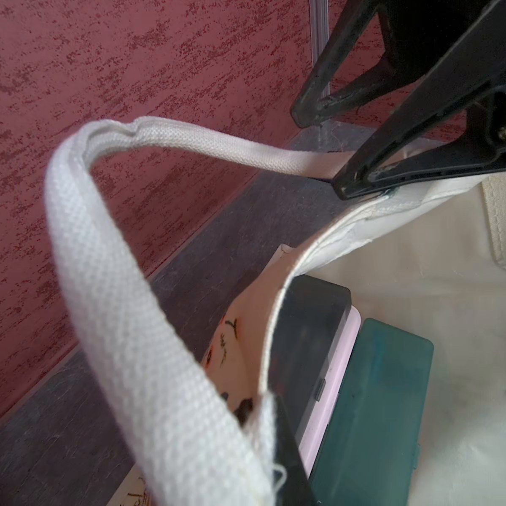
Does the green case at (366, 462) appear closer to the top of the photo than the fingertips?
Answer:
No.
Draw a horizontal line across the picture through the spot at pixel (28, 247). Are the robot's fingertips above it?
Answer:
No.
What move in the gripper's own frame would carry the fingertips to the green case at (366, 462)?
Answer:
The hand-frame displacement from the fingertips to the green case at (366, 462) is 3.5 inches right, 6.5 inches down and 2.9 inches forward.
